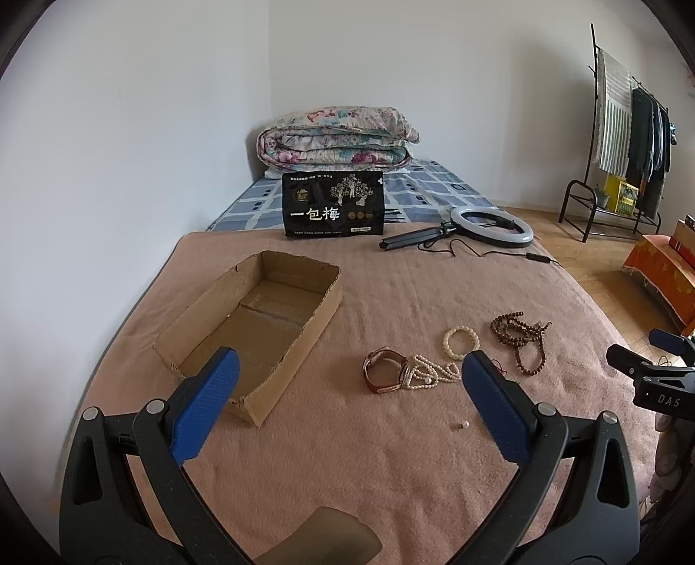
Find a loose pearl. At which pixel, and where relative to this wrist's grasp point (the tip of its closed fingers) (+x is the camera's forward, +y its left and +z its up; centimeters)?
(464,425), offset (11.9, -13.2, -13.8)

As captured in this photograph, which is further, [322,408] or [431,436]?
[322,408]

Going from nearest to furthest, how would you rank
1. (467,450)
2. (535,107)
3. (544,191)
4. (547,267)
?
1. (467,450)
2. (547,267)
3. (535,107)
4. (544,191)

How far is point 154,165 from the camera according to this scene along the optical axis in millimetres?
476

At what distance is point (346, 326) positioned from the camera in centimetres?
39.3

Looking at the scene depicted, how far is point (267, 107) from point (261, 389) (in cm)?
157.0

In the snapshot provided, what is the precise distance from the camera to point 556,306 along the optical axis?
0.399 metres

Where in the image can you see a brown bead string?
(519, 337)

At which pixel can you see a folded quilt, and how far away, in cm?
[335,141], 111.1 cm

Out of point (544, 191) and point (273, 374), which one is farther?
point (544, 191)

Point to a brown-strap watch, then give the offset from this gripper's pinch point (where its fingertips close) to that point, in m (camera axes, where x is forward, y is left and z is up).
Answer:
[384,376], offset (0.187, -0.045, -0.093)

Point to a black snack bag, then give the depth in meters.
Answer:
[334,204], 0.601 meters

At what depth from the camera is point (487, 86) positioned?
1288 millimetres

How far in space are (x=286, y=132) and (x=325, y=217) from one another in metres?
0.695

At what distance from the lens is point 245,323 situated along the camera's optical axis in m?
0.391

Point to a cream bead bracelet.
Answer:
(460, 343)

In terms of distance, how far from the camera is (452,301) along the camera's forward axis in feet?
1.420

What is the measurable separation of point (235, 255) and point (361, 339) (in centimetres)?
35.9

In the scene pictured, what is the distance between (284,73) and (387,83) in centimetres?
63.1

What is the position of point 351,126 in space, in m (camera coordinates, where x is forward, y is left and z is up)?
(1.039, -0.011, 0.640)

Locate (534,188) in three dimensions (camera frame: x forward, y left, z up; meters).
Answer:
(1.691, -1.485, 0.688)

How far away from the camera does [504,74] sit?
1214mm

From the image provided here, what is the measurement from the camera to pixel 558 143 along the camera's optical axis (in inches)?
56.94
